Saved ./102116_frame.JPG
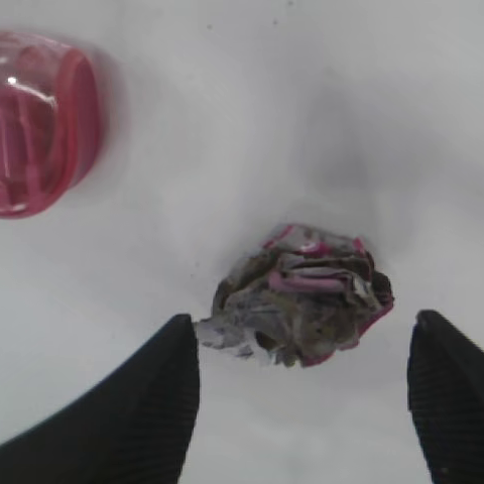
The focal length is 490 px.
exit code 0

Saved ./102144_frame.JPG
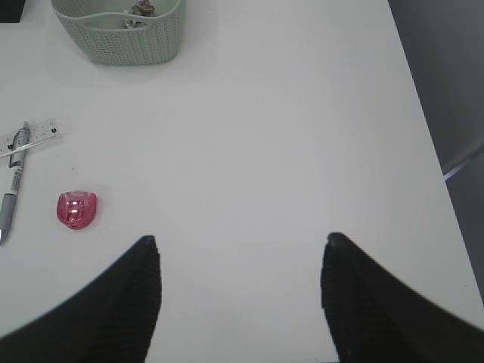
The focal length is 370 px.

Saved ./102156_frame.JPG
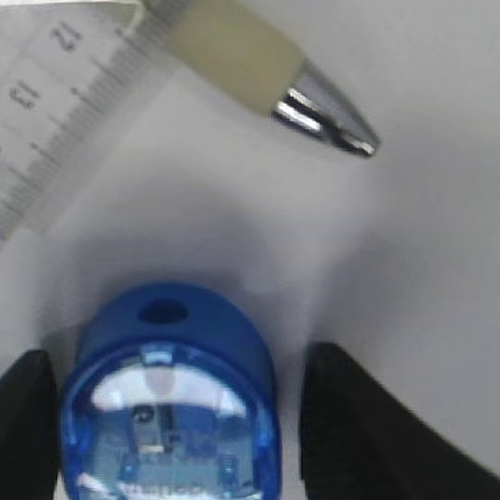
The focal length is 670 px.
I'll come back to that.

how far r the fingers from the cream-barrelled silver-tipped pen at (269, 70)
6 cm.
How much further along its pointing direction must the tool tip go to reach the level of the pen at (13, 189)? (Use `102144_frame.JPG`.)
27 cm.
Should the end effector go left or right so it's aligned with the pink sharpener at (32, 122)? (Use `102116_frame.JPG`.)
Looks like left.
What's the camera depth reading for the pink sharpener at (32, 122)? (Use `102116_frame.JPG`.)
The pink sharpener at (32, 122) sits about 11 cm away.
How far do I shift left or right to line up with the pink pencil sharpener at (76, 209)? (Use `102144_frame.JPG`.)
Estimate: 17 cm left.
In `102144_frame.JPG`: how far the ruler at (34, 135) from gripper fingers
Looks like 41 cm.
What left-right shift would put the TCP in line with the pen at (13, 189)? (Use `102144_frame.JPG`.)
Maybe 25 cm left.
